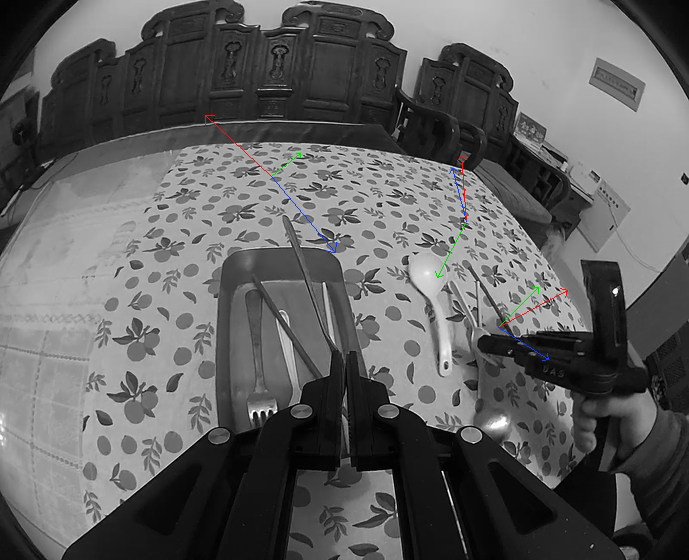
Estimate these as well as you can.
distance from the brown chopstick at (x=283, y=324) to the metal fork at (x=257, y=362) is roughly 5 cm
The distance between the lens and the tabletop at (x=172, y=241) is 32 cm.
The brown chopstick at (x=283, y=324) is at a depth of 27 cm.
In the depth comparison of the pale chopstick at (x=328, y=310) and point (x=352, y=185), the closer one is the pale chopstick at (x=328, y=310).
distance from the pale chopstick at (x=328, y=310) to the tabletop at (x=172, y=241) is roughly 25 cm
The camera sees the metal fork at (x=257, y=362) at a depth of 25 cm.
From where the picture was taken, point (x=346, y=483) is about 19 cm away.
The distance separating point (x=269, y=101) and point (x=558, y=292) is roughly 129 cm.
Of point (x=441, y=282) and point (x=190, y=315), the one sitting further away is point (x=441, y=282).
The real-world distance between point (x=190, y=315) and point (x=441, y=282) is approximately 33 cm.
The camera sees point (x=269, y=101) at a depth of 94 cm.
